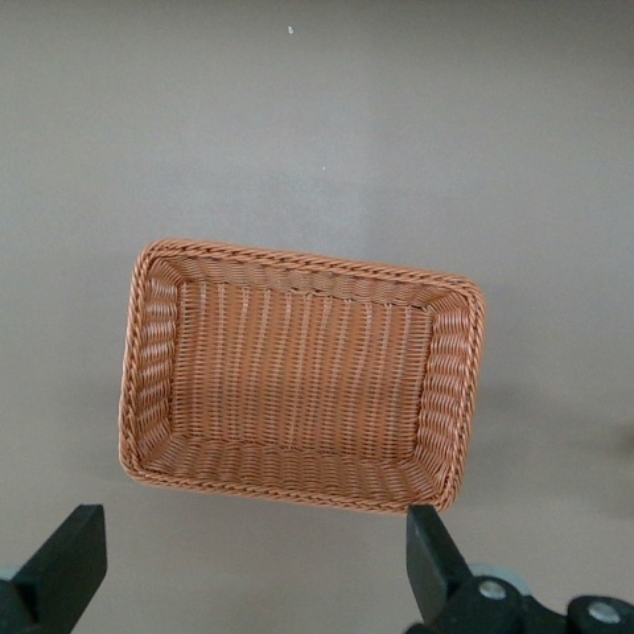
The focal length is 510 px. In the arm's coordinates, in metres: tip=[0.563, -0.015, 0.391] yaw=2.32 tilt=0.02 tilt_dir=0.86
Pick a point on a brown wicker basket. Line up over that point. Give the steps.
Brown wicker basket: at (299, 377)
Spot straight below the gripper: (279, 340)
Offset right in the picture ~ 0.021 m
Offset up in the picture ~ -0.040 m
Picture right, in the arm's axes = (cos(yaw), sin(yaw)) = (cos(2.32), sin(2.32)) = (-0.681, 0.732)
Picture up, in the arm's axes = (-sin(yaw), cos(yaw)) = (-0.732, -0.681)
Move = offset right * picture right + offset up * picture up = 0.021 * (-0.681, 0.732) + (-0.040) * (-0.732, -0.681) = (0.015, 0.043) m
Target = tip + move = (0.563, -0.015) + (0.015, 0.043) = (0.578, 0.028) m
Distance to move = sqrt(0.015**2 + 0.043**2) = 0.046 m
Lined up already (within 0.02 m)? 0.046 >= 0.02, so no
